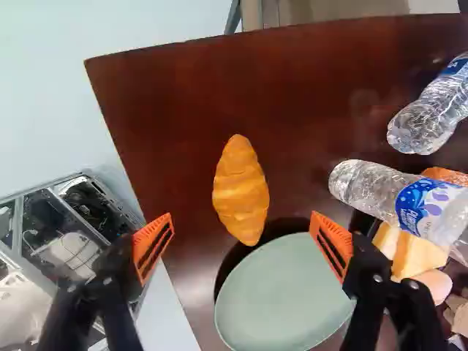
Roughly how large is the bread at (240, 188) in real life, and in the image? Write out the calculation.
Actual size ≈ 13.0 cm
Edge pixels: (240, 135), (240, 240)
Size in pixels = 240 - 135 = 105 px
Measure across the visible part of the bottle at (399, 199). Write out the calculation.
Actual size ≈ 5.5 cm
Edge pixels: (393, 225), (407, 173)
Size in pixels = √((407 - 393)² + (225 - 173)²) = 54 px
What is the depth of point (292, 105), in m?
0.22
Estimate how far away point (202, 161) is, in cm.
22.1
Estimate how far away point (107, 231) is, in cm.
83.8
